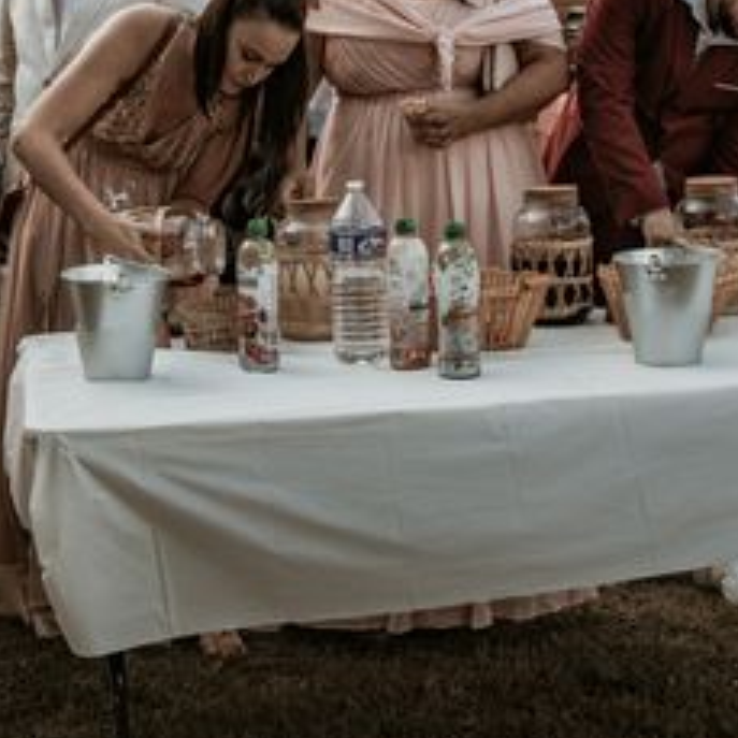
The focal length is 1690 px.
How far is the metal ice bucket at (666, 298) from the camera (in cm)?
317.4
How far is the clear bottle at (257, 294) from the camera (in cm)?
322.7
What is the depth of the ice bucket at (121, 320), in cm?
317.8
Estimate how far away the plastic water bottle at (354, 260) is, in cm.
326.2
